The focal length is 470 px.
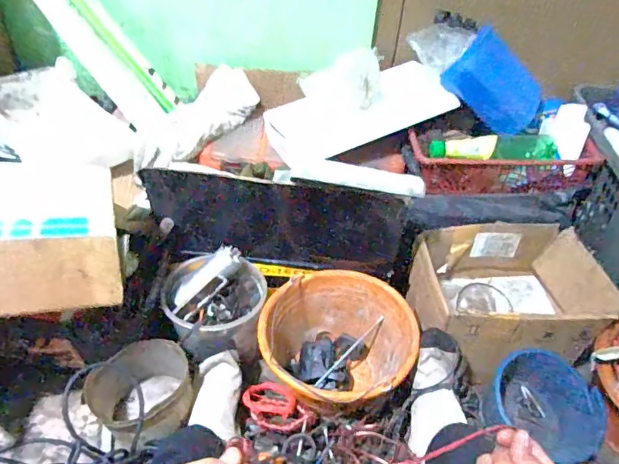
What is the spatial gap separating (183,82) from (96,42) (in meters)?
0.183

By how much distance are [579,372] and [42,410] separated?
921mm

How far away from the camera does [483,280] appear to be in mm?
946

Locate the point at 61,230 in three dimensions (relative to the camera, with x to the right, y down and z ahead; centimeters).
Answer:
(-32.3, 0.0, 62.2)

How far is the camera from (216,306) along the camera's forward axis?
0.800 meters

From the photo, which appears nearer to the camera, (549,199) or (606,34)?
(549,199)

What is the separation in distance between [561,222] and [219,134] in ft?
2.218

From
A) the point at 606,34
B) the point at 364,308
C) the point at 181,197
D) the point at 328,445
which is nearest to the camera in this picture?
the point at 328,445

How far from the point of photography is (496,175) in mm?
888

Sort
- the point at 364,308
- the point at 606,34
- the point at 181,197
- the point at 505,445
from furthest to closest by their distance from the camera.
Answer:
the point at 606,34 → the point at 364,308 → the point at 181,197 → the point at 505,445

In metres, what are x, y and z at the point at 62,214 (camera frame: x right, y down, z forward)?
(-0.329, -0.021, 0.639)

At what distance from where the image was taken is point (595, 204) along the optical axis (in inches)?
35.02

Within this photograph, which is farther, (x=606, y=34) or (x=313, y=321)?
(x=606, y=34)

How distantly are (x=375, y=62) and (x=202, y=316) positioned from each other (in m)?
0.531

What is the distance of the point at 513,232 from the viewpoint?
2.990ft

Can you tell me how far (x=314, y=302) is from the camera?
0.874 metres

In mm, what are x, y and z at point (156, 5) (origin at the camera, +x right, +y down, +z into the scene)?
(-283, -415, 923)

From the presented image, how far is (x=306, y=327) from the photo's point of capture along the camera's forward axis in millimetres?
884

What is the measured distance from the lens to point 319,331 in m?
0.895

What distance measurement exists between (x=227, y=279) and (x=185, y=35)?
49.8cm

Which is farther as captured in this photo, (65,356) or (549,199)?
(549,199)

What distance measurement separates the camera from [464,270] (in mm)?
942

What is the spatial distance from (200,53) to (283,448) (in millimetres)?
765
